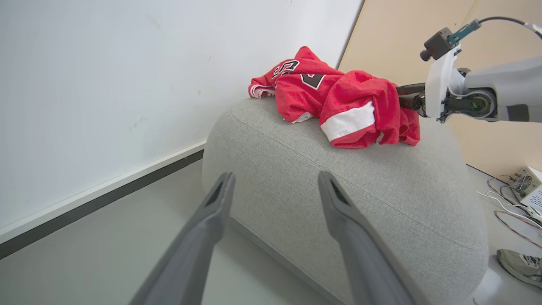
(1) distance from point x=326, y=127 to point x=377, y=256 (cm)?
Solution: Around 31.9cm, point to point.
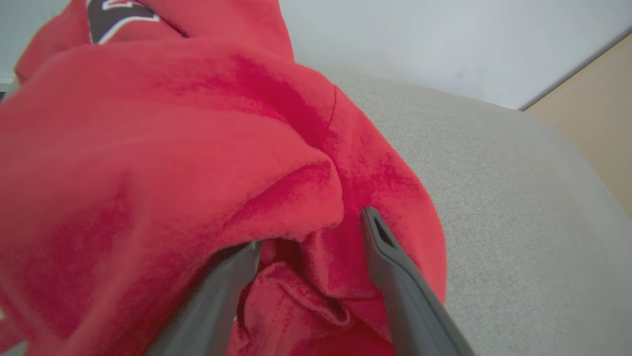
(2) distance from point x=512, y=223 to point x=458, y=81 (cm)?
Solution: Around 49.1cm, point to point.
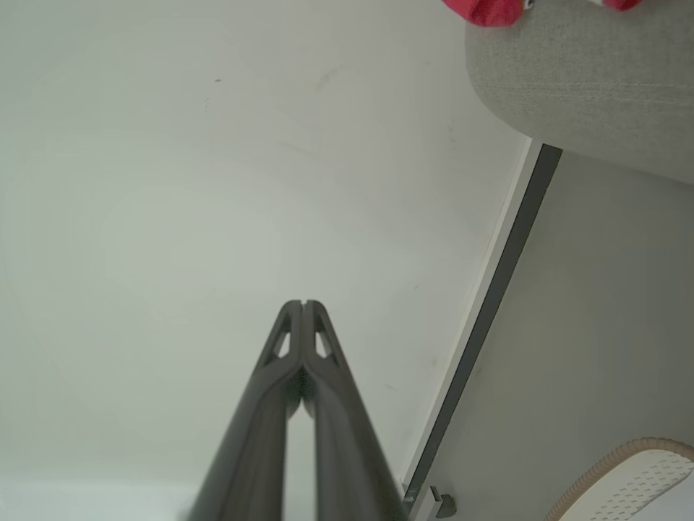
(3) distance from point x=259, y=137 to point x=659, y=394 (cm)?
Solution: Around 67.2cm, point to point.
